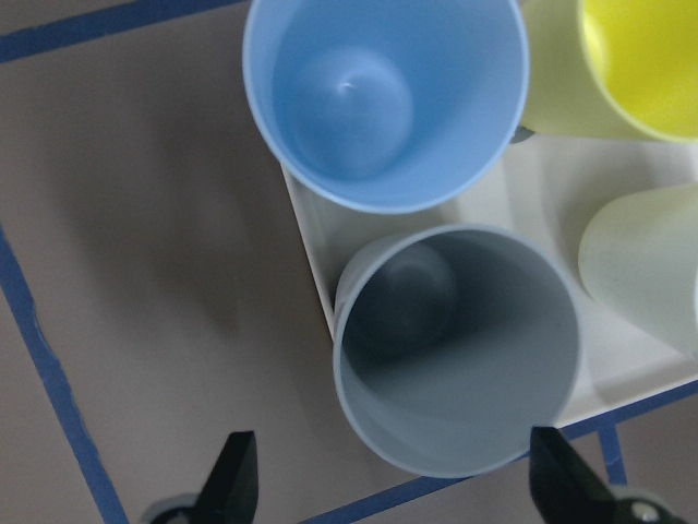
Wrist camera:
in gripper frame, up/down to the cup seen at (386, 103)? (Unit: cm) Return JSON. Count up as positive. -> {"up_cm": 11.8}
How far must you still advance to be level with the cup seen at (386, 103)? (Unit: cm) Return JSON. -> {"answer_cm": 6.3}
